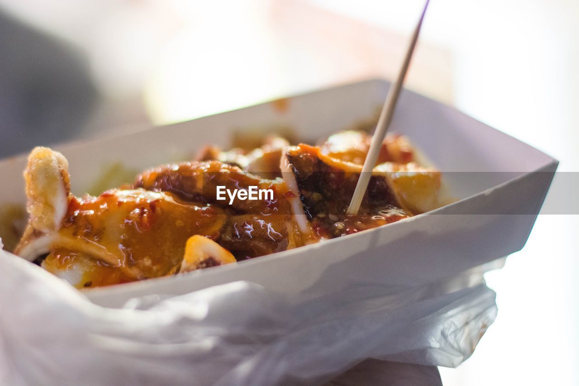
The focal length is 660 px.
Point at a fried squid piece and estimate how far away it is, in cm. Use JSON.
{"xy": [110, 229], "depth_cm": 17.7}
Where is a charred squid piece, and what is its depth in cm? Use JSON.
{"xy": [244, 216], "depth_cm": 18.6}
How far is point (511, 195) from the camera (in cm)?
17.8
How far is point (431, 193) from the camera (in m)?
0.205
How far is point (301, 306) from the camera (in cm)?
16.2
